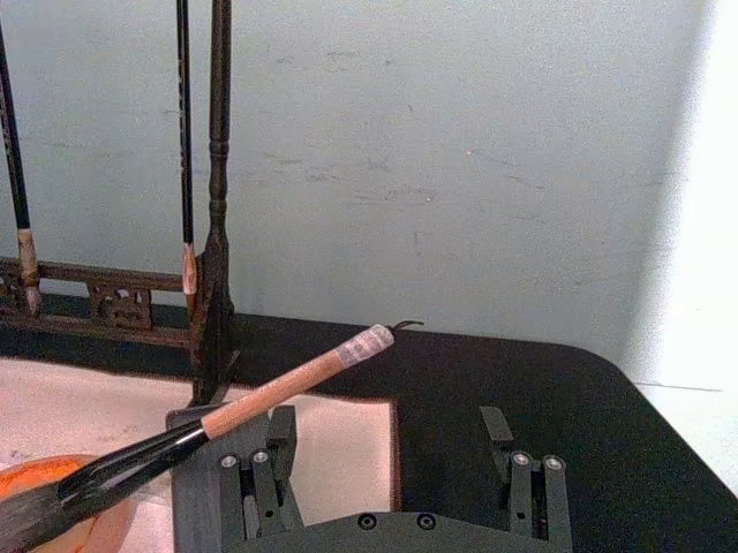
- what depth is the spot at (439, 82) at
I need it in centimetres. A rough figure will do. Number only.
= 45
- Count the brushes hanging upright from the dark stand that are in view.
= Two hanging brushes are in view.
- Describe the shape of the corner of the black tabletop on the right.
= The corner of the black tabletop is rounded.
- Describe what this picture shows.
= A robot gripper faces a black table against a pale wall, with a large wooden-handled brush lying over an orange-rimmed container and thinner brushes hanging from a dark carved stand.
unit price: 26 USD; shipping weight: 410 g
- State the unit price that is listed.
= The unit price is 26 USD.
